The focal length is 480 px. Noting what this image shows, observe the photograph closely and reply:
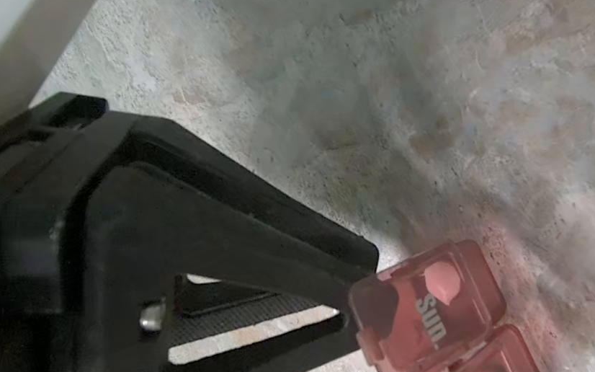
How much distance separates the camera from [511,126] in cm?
14.4

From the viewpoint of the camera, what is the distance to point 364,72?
0.179 meters

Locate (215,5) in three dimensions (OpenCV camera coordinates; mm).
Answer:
(-33, -74, 228)

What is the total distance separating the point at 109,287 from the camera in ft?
0.349

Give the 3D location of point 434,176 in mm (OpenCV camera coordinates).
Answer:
(48, -3, 162)

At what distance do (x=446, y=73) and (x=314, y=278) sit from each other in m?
0.078

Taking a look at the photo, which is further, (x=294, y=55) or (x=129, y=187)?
(x=294, y=55)

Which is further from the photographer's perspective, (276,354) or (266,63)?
(266,63)

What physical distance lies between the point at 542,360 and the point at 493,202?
5.0 centimetres

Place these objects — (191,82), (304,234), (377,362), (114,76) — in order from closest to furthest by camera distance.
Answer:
1. (377,362)
2. (304,234)
3. (191,82)
4. (114,76)

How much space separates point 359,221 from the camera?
7.24 inches

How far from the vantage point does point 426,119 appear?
16.3cm

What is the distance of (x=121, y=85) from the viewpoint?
27.7cm

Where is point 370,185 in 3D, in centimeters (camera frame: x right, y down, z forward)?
(2.9, 0.0, 18.0)

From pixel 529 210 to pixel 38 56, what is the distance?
0.429ft

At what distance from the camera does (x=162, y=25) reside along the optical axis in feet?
0.831

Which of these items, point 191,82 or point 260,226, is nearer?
point 260,226

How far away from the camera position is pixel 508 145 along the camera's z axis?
0.474 ft

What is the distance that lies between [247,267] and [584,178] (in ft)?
0.322

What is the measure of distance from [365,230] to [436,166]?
0.122 ft

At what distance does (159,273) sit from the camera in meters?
0.112

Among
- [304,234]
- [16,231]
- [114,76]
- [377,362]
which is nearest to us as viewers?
[16,231]

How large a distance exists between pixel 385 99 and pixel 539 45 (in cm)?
5.6
